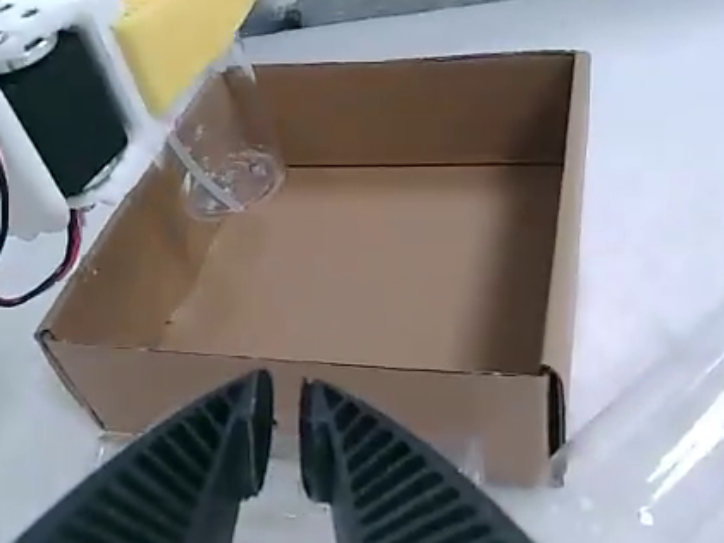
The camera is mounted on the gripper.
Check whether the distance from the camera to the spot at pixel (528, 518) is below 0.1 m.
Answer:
No
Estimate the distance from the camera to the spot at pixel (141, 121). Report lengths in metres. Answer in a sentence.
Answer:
It's about 0.186 m away.
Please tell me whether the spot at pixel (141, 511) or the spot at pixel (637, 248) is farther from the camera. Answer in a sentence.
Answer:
That would be the spot at pixel (637, 248).
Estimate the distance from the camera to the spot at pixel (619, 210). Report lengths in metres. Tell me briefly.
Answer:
About 0.326 m from the camera.
